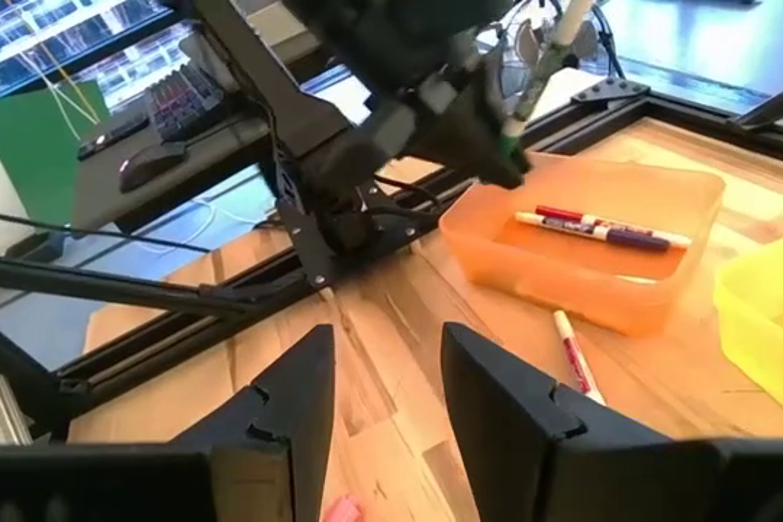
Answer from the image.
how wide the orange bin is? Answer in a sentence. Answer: It measures about 0.19 m.
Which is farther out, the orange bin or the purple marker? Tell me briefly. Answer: Farther: the purple marker
